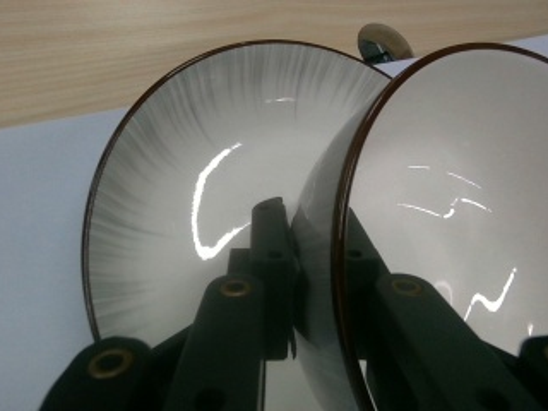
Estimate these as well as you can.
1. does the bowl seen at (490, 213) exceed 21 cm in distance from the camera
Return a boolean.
False
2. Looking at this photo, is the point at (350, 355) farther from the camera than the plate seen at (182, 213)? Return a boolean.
False
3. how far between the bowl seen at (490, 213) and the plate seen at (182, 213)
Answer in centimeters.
Approximately 11.2 cm
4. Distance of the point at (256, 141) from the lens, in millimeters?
Approximately 170 mm
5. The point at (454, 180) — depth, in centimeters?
Approximately 12.4 cm
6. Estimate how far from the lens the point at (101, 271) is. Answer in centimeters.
Approximately 11.5 cm
